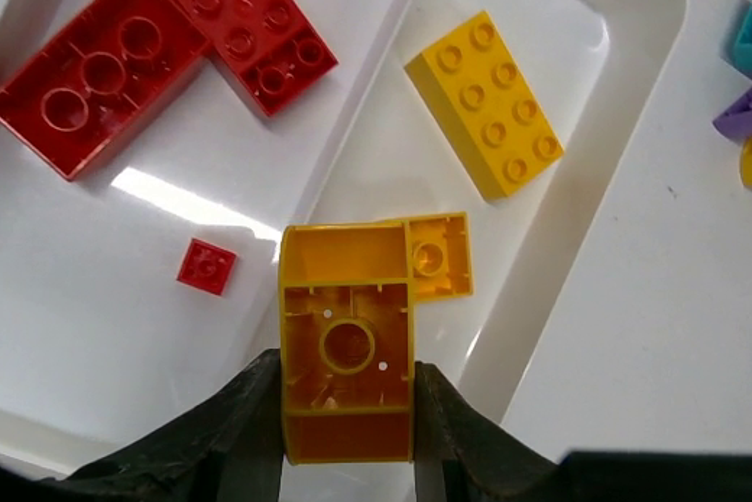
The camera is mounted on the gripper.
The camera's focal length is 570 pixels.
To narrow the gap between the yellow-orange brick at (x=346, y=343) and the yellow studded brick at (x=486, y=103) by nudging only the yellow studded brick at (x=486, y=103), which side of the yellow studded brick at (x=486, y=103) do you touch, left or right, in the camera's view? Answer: right
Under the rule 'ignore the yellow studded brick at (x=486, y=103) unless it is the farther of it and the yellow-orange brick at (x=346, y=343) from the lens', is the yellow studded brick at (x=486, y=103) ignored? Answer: no
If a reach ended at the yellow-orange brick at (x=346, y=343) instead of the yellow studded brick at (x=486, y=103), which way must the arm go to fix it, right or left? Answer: right
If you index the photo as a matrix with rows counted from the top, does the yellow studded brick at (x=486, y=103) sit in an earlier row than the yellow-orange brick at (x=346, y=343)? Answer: yes
